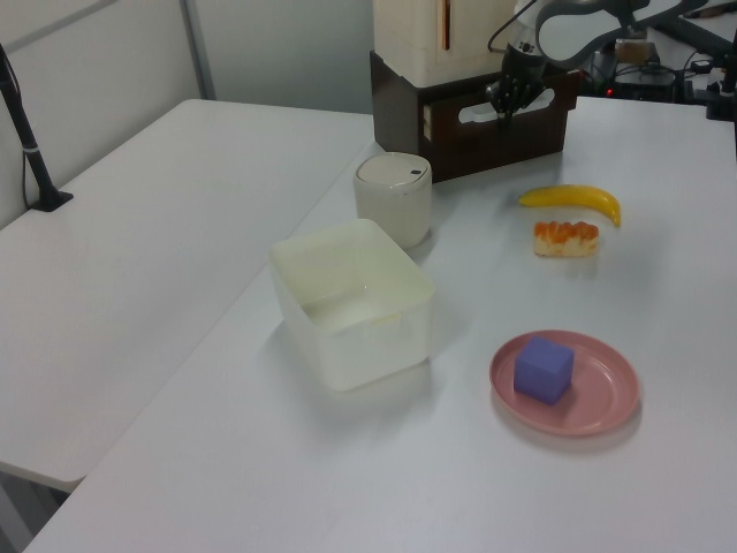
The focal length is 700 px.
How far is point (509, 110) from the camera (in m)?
1.323
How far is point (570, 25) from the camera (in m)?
1.019
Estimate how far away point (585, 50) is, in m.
1.033
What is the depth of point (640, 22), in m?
0.969
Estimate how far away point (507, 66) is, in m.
1.241
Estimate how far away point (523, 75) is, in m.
1.232
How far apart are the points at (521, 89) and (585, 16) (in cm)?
28.8
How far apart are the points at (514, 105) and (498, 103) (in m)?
0.043
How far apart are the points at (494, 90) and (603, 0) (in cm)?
30.7
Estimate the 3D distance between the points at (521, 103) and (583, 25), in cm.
31.9
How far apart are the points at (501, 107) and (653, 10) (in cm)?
38.5
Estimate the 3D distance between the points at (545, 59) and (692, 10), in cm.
30.5
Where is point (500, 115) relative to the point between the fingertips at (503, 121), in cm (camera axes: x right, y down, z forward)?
-1.0, -0.7, -1.7
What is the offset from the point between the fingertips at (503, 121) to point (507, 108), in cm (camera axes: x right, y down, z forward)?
-0.2, -1.4, -4.4
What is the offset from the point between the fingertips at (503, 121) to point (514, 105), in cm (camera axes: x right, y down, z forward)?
1.1, -2.1, -4.2
